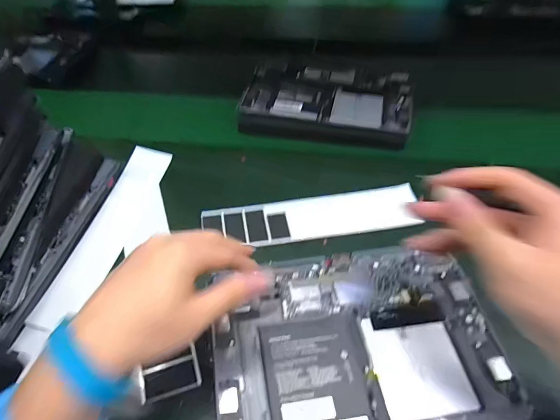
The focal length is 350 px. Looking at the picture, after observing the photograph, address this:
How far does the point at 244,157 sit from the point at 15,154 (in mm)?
275

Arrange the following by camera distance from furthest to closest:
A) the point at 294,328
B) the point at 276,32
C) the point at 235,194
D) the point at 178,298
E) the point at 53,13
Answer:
the point at 276,32, the point at 53,13, the point at 235,194, the point at 294,328, the point at 178,298

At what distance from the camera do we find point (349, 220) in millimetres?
440

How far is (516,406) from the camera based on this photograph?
30.9cm

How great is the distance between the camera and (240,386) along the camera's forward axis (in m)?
0.308

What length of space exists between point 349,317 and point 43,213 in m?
0.354

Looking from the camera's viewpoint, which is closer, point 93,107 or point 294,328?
point 294,328

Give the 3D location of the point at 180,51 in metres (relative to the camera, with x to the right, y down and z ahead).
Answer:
(-0.387, -0.615, 1.339)

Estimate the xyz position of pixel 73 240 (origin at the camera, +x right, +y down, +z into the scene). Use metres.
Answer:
(-0.248, 0.037, 0.403)

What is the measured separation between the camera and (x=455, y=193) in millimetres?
243

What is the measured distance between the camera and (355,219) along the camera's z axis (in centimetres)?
44.1

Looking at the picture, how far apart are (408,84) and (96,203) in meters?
0.501

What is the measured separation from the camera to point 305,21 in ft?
4.635

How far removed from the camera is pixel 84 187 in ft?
1.408

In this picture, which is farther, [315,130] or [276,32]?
[276,32]

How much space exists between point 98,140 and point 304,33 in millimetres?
1203

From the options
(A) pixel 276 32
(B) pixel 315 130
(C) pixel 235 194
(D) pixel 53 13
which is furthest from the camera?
(A) pixel 276 32

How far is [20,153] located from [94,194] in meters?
0.099

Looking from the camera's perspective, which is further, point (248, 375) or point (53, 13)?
point (53, 13)

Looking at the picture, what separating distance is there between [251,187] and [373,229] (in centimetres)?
16.6

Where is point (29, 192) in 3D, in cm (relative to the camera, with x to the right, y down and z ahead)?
(-27.2, -1.9, 35.8)

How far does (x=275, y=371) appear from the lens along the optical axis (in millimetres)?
314

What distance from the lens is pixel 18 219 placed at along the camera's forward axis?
34.5 cm
